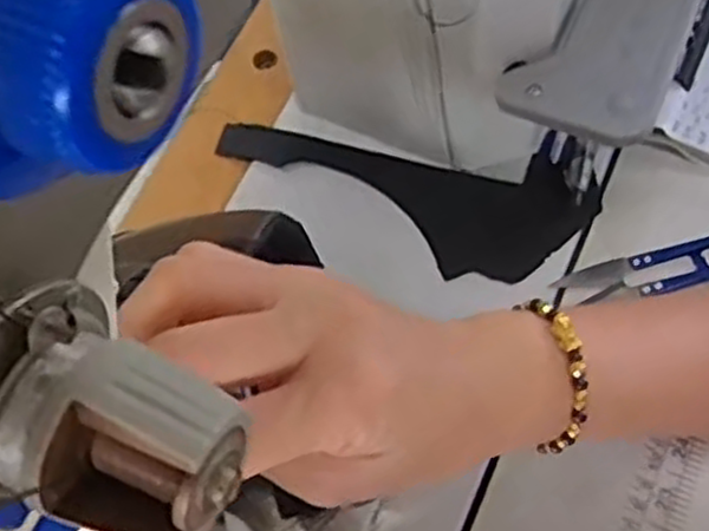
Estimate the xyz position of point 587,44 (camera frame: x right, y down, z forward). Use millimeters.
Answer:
(103, -98, 376)

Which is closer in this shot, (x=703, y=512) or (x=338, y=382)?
(x=338, y=382)

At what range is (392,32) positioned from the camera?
1.271ft

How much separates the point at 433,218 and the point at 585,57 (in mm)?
122

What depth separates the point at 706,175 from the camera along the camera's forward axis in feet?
1.459

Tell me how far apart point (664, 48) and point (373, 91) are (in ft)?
0.475

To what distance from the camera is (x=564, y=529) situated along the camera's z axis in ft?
1.239

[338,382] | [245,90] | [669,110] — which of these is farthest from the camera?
[245,90]

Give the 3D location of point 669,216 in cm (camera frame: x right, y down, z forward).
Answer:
(16.7, -2.6, 44.3)

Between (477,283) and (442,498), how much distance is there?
11.0 centimetres

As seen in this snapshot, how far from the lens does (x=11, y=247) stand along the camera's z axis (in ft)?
0.382

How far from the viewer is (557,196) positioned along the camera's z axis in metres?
0.451

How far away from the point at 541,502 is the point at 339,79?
231mm

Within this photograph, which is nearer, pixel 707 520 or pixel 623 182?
pixel 707 520

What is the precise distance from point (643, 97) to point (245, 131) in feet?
0.756

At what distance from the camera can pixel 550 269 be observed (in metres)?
0.438

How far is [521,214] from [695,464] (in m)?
0.157

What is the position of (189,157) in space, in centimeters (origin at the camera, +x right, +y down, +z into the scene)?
(-8.9, -5.9, 49.7)

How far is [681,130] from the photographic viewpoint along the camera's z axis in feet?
1.464

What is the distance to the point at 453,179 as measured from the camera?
468 millimetres

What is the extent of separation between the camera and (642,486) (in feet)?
1.246

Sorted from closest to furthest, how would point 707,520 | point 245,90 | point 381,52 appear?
point 707,520 → point 381,52 → point 245,90

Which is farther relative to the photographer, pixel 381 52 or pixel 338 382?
pixel 381 52
